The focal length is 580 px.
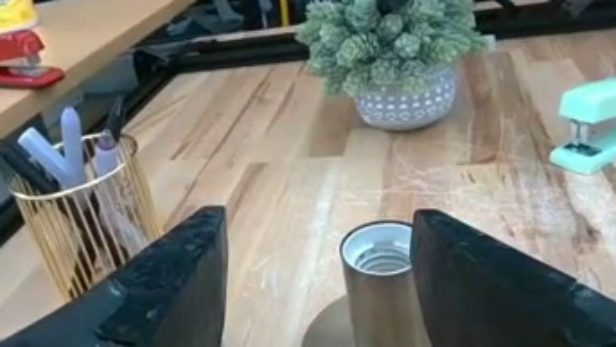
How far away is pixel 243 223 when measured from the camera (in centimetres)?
42.7

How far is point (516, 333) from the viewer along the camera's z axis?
73 millimetres

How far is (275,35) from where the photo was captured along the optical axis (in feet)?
2.58

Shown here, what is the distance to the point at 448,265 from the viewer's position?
0.09m

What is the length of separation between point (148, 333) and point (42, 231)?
281mm

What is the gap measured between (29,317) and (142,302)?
34.8 cm

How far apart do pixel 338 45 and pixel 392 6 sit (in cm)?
5.1

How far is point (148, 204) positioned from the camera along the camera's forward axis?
0.35 metres

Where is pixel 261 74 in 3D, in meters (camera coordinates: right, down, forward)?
(-0.059, -0.123, 0.714)

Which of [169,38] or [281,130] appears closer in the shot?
[281,130]

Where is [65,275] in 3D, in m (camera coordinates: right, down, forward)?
(-0.141, 0.059, 0.330)

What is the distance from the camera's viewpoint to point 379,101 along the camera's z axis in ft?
1.56

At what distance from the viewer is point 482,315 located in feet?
0.27

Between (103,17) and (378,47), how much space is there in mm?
583

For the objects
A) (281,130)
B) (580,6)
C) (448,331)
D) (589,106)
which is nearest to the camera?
(448,331)

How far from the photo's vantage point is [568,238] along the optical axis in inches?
14.04

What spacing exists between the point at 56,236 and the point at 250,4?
196.3cm

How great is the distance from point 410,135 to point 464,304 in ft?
1.40

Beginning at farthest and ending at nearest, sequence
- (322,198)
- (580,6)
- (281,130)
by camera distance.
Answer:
(580,6) → (281,130) → (322,198)

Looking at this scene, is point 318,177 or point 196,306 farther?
point 318,177

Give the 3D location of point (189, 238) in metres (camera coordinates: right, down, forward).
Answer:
(-0.019, 0.010, 0.091)

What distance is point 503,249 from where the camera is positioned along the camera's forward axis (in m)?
0.09

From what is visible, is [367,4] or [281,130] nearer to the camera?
[367,4]
